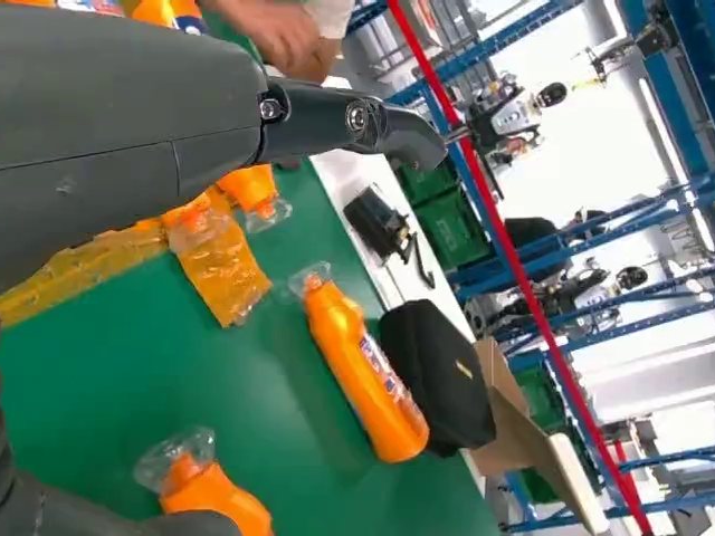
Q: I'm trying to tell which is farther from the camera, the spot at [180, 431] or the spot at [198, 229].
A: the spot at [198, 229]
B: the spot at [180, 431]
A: A
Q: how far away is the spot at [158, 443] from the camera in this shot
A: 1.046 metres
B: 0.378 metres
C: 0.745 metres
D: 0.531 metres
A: B
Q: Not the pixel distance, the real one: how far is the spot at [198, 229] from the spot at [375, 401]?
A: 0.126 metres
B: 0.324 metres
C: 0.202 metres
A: B
